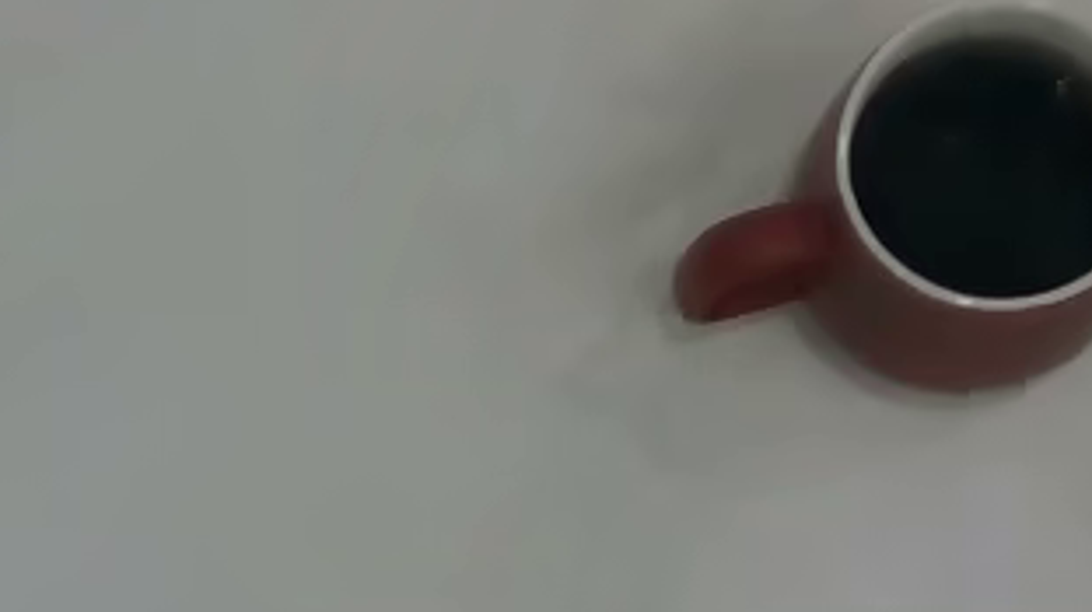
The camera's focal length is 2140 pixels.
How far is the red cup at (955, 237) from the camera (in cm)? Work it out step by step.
Real size ≈ 9.2 cm
Edges: (827, 117), (1077, 352)
Size in pixels = √((1077 - 827)² + (352 - 117)²) = 343 px
Depth = focal length × real size / size in pixels = 2140 × 9.2 / 343 = 57.4 cm
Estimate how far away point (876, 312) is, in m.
0.57
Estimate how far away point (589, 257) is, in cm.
64.2
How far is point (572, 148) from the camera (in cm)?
64.8
